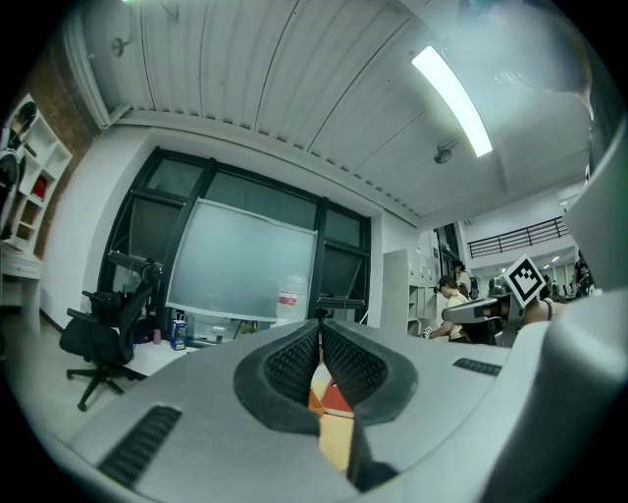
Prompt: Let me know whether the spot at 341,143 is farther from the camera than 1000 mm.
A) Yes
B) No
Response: A

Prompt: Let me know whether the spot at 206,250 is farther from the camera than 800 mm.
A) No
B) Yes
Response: B

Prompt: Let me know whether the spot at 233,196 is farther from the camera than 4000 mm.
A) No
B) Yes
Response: A

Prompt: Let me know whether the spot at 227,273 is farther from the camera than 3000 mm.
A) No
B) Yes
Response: A

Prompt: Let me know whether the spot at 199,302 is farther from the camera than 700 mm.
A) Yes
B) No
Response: A

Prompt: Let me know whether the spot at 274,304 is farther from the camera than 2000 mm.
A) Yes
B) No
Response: B

